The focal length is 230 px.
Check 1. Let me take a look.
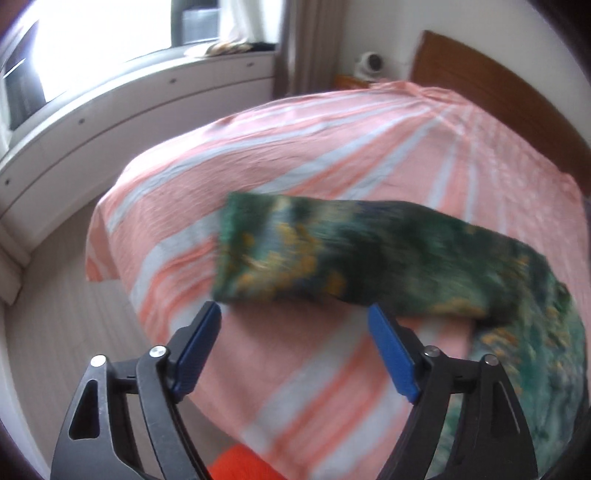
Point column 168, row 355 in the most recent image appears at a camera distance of 69 mm.
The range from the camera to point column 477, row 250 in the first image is 255 mm.
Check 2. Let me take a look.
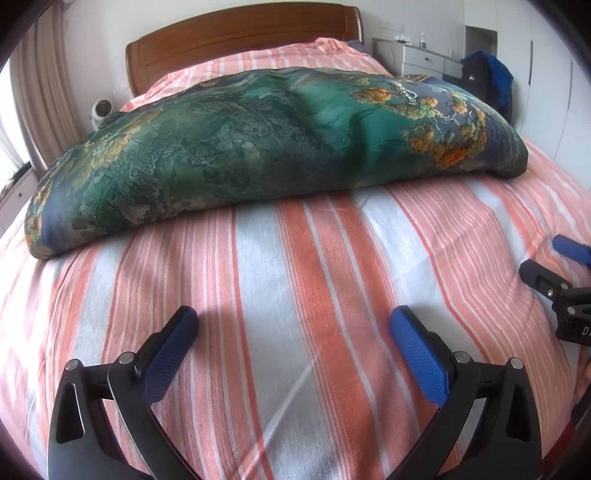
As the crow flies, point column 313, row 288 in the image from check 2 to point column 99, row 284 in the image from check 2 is 164 mm.
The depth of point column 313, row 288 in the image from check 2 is 124 mm.
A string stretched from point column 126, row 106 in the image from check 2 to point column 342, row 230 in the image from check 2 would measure 1912 mm.
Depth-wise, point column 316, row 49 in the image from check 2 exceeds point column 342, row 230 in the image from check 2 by 992 mm.
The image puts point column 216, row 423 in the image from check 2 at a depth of 79 mm.
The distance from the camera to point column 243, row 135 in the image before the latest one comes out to 377 mm.
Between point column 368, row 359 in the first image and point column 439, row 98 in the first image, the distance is 1676 mm.
